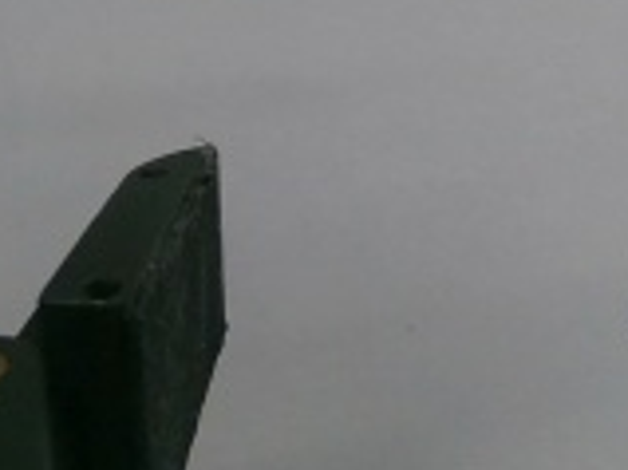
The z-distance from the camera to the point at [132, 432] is 0.07 m.
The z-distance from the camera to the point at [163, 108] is 0.19 m.
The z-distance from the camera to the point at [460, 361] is 0.17 m.
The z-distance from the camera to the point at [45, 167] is 0.18 m.
